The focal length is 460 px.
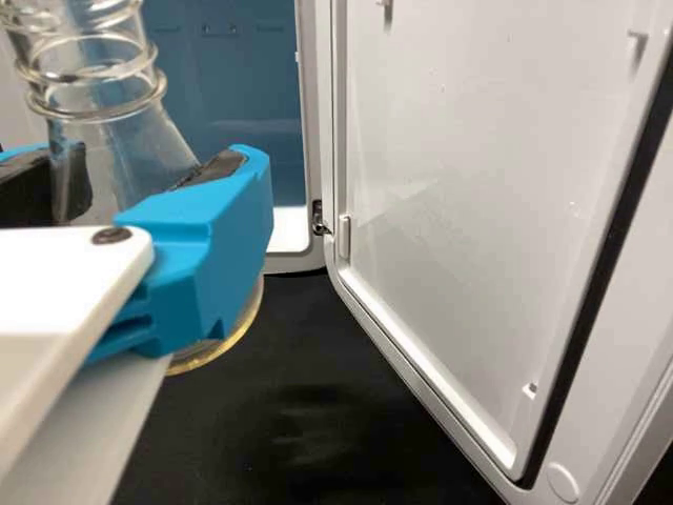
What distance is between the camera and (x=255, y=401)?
0.306 metres

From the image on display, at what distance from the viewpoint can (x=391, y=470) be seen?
10.32 inches

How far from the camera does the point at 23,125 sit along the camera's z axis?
1.155 ft

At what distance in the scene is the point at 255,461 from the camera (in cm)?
27.0

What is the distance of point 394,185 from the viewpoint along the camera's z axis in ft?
0.883

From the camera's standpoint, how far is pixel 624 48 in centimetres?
13.2

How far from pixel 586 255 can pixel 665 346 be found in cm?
3.5

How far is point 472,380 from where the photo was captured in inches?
9.55

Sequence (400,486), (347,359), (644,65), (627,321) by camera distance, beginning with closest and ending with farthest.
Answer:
(644,65)
(627,321)
(400,486)
(347,359)

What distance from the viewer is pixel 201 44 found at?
511 millimetres

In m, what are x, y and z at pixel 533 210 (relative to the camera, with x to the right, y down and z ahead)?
(0.077, -0.016, 0.177)

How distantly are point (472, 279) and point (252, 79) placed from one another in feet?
1.337

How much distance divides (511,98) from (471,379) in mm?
143

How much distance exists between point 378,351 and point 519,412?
0.453ft

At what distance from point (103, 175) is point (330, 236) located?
27.5cm

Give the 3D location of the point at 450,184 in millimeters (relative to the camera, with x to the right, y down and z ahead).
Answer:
(57, -33, 221)

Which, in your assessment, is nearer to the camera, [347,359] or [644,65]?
[644,65]

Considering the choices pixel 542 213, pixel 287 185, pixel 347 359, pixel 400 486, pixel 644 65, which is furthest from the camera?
pixel 287 185

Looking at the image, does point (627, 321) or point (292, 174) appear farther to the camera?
point (292, 174)

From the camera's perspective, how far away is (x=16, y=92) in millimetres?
340

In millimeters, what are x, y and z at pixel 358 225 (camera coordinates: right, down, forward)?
(19, -20, 330)

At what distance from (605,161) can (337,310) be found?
0.849 feet

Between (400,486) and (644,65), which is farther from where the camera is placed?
(400,486)
